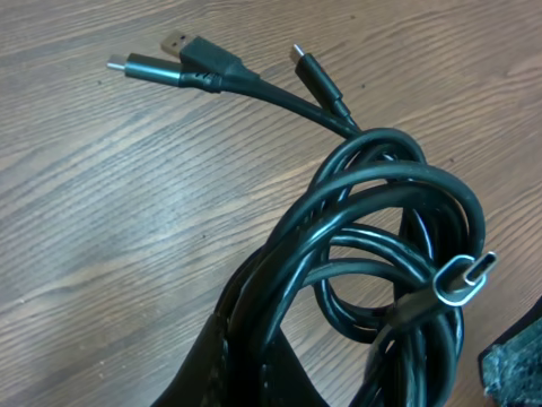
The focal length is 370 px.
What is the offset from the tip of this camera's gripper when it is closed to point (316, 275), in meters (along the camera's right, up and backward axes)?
(0.020, 0.013, -0.013)

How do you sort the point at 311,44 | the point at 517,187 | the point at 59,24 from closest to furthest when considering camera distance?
1. the point at 59,24
2. the point at 311,44
3. the point at 517,187

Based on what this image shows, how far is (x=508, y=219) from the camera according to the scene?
1.702 feet

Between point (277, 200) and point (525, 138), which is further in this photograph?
point (525, 138)

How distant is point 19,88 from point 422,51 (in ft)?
1.610

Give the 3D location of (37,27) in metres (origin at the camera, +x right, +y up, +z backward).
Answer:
(-0.228, 0.172, -0.344)

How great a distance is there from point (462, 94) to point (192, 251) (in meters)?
0.431

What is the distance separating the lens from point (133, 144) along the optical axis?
35.9 centimetres

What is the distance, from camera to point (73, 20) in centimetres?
35.7

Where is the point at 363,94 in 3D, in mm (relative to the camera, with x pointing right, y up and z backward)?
(114, 136, -466)

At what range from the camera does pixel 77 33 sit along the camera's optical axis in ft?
1.168

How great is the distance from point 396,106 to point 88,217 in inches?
15.31

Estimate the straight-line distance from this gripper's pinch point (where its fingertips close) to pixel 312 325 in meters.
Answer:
0.320

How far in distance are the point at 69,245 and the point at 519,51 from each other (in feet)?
2.226

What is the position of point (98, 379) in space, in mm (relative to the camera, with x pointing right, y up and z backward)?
(-154, -157, -318)

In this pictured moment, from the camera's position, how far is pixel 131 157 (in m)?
0.356

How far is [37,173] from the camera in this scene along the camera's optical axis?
0.325 meters

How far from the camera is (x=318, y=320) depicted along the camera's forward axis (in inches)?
15.75

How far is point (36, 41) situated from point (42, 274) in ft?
0.734

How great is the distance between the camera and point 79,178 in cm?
33.7

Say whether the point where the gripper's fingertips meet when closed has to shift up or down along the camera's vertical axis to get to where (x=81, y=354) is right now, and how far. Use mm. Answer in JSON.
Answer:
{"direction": "down", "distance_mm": 101}

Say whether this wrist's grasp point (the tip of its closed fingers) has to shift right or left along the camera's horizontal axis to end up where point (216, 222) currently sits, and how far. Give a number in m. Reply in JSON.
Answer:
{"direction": "left", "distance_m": 0.050}

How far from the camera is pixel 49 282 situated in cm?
31.5

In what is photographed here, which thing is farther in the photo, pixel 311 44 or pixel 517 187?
pixel 517 187

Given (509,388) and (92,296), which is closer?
(509,388)

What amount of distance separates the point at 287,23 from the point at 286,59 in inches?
1.88

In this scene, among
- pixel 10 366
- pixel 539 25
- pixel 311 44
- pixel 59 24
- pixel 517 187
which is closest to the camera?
pixel 10 366
